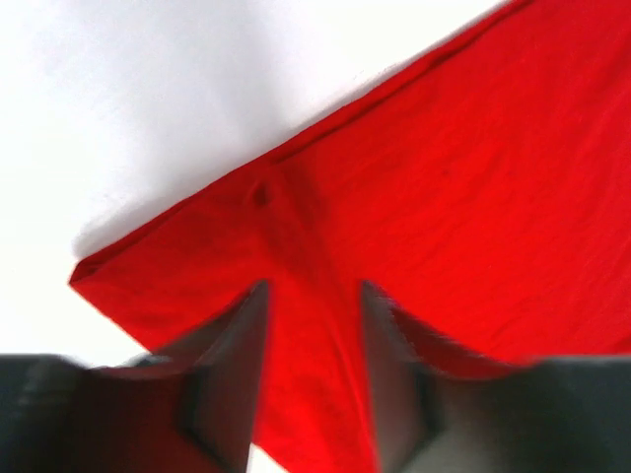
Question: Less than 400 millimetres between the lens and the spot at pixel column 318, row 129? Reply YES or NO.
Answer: YES

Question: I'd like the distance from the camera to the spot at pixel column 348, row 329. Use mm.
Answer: 222 millimetres

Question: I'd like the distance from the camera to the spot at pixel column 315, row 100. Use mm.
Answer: 156 millimetres

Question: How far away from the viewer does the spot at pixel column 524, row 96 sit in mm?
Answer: 189 millimetres

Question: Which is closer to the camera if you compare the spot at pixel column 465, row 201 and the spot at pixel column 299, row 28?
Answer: the spot at pixel column 299, row 28

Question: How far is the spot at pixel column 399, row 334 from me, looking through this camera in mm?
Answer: 105 millimetres

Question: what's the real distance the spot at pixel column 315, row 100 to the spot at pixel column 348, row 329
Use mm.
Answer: 127 millimetres

